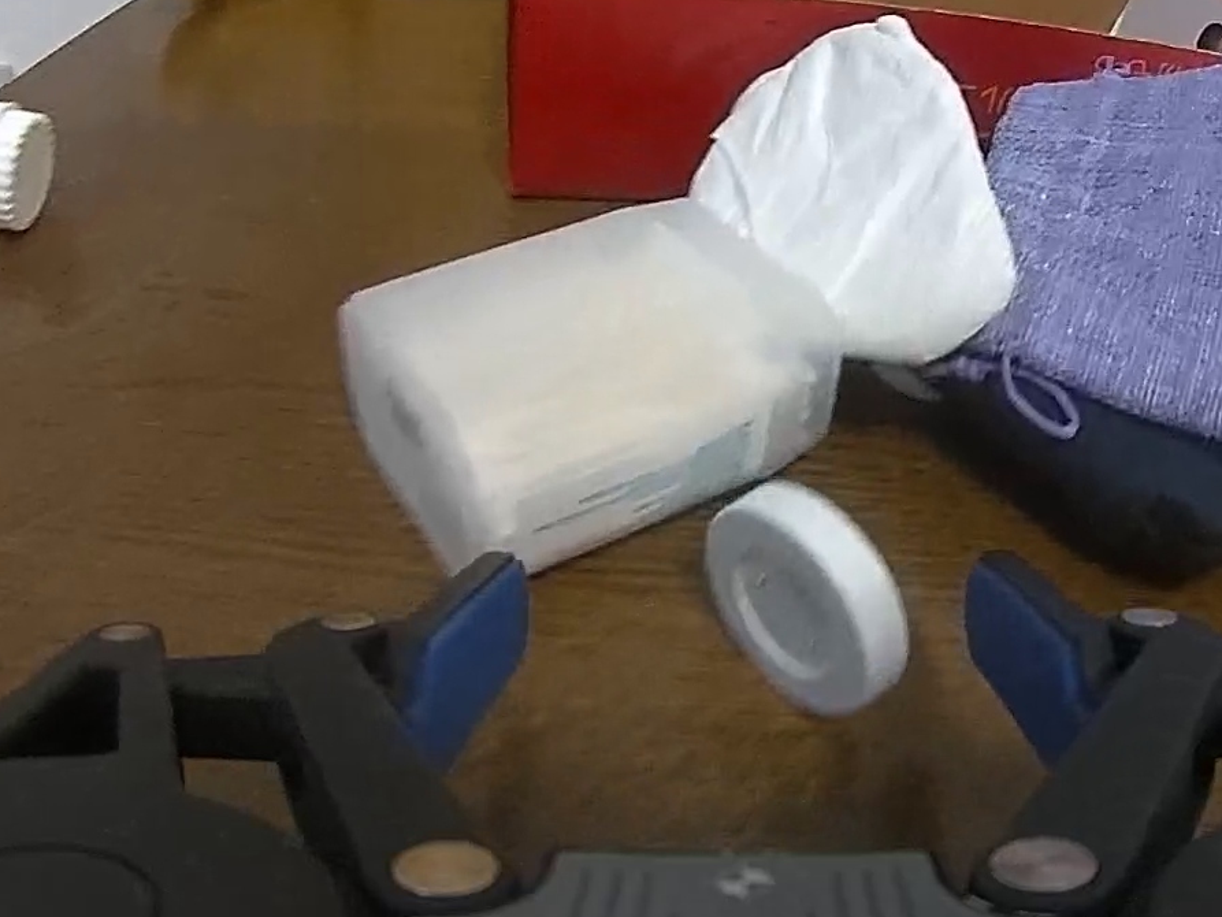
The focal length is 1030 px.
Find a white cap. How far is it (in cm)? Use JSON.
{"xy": [803, 587], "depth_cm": 15.6}
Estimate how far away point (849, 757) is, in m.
0.16
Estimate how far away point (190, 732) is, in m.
0.08
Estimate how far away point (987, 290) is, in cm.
20.1
